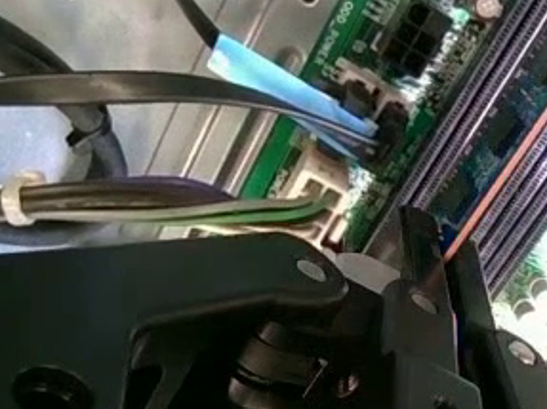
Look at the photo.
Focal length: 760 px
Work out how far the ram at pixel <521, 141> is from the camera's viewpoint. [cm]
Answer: 16.6cm
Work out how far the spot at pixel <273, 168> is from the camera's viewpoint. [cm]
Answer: 18.1cm
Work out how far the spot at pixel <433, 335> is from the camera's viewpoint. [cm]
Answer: 11.1cm
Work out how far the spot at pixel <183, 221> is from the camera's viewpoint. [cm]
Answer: 13.1cm
